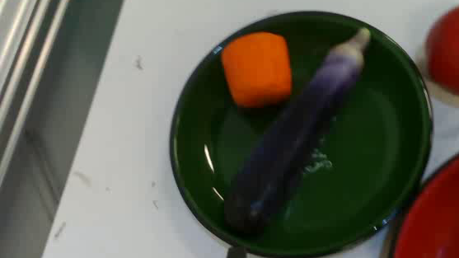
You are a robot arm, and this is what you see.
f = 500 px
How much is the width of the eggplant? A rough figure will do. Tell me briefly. Probably around 4 centimeters.
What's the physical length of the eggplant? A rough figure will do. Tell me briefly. Somewhere around 20 centimeters.
